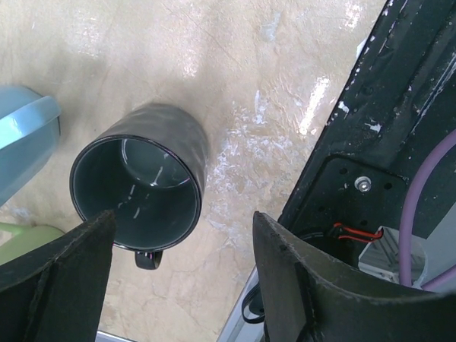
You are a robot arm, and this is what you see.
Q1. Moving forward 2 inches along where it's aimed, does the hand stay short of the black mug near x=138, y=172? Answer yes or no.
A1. yes

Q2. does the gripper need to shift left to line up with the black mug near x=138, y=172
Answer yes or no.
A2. yes

